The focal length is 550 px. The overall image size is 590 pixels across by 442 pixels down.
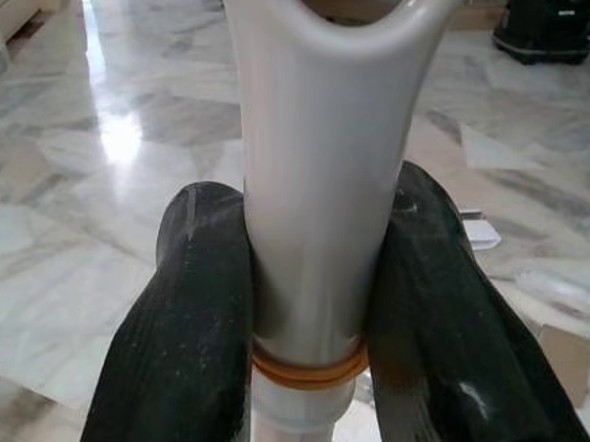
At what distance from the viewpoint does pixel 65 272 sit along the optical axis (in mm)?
1215

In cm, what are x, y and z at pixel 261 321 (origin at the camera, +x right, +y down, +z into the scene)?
(-0.5, 1.5, 8.5)

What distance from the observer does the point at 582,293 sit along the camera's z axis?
1.172 metres

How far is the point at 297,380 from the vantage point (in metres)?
0.093

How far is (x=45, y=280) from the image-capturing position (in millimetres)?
1196

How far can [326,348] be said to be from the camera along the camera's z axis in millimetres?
90

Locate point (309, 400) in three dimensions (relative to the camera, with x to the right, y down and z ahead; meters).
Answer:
(0.002, 0.033, 0.104)

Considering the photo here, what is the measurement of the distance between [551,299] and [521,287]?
0.059 meters

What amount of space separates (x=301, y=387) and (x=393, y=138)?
48 mm

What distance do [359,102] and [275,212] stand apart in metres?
0.019

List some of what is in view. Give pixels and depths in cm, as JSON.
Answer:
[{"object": "broom handle", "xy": [313, 127], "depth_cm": 6.3}]

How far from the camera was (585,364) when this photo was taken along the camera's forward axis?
1021 mm

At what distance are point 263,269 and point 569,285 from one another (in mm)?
1251

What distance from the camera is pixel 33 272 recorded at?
3.987 ft

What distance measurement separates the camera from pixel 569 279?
1.217 meters
